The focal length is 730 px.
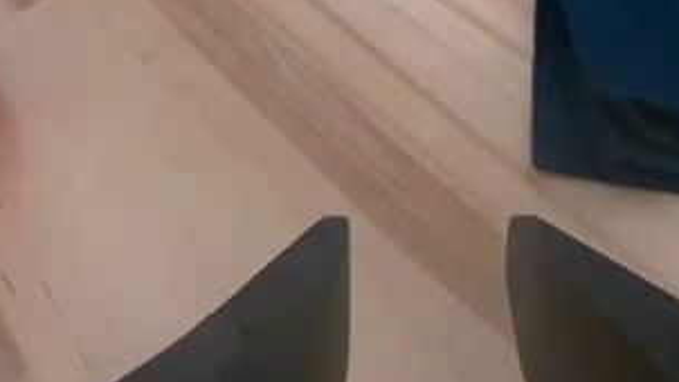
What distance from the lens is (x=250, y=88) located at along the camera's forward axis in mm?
280

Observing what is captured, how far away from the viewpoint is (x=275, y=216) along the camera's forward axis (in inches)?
9.99

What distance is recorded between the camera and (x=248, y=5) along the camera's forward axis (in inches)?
11.84

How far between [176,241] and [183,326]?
0.030 m

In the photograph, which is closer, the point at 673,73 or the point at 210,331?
the point at 210,331

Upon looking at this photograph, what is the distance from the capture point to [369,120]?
0.269 m

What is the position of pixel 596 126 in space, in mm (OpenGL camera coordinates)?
(87, 22, -242)

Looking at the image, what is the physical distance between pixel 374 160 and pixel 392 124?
17 mm

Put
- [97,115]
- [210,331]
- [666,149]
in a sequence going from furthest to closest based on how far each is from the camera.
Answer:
[97,115]
[666,149]
[210,331]

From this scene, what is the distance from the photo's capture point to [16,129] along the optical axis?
28.0cm

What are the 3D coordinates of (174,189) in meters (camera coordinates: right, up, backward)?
(-0.058, 0.001, -0.262)

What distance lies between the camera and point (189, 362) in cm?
6.5

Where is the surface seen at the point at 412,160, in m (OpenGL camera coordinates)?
(0.026, 0.011, -0.260)

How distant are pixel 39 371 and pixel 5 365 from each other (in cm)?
1.2

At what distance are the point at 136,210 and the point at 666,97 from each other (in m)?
0.186

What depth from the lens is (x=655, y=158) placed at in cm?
23.7

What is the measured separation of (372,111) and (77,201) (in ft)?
0.360

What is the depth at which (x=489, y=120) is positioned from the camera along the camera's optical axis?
0.871 feet

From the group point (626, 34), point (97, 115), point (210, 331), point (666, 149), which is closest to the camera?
point (210, 331)

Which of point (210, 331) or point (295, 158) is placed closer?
point (210, 331)

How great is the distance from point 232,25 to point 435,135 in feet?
0.318

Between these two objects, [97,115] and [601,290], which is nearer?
[601,290]

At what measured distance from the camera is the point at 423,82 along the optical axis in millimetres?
276
